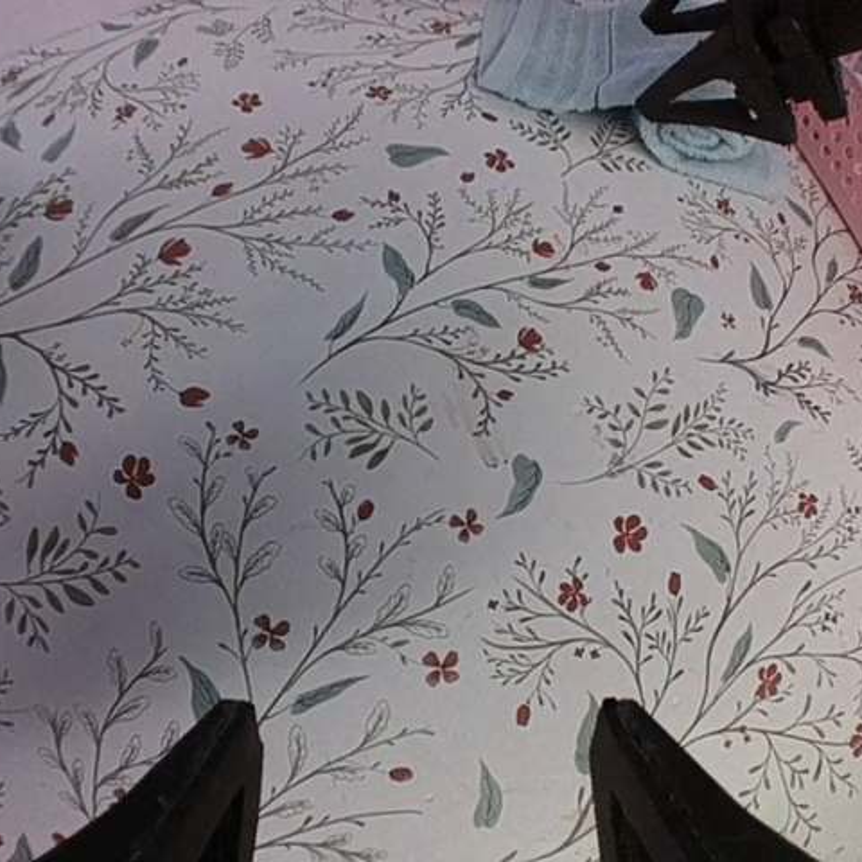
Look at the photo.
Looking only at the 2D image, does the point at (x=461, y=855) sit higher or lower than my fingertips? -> lower
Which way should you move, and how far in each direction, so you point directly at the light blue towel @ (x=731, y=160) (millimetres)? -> right: 189, up: 95
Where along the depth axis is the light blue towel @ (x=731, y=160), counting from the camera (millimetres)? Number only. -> 325
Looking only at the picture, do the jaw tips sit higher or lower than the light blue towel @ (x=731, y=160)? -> lower
